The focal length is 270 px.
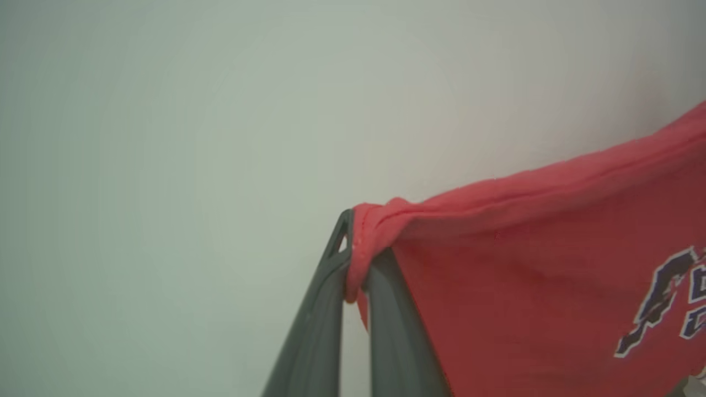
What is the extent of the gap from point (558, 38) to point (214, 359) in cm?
41.7

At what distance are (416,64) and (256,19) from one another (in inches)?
5.10

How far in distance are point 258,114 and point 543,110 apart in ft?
0.84

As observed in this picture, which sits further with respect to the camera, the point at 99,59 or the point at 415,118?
the point at 99,59

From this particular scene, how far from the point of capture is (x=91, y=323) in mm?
189

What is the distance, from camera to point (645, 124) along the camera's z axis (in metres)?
0.28

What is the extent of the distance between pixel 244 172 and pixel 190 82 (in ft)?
0.26

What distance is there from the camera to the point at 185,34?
0.689 feet

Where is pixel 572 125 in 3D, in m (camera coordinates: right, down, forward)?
(0.217, -0.085, 0.260)

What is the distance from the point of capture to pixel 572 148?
264mm

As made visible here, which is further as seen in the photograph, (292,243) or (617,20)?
(617,20)

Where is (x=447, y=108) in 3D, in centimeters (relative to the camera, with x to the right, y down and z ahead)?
(7.8, -8.6, 22.6)

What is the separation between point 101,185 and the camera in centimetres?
18.4

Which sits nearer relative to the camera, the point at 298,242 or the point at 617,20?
the point at 298,242

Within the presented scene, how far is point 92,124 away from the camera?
0.815ft

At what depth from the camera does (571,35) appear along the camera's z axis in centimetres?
24.2

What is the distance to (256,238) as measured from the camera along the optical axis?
0.681 feet
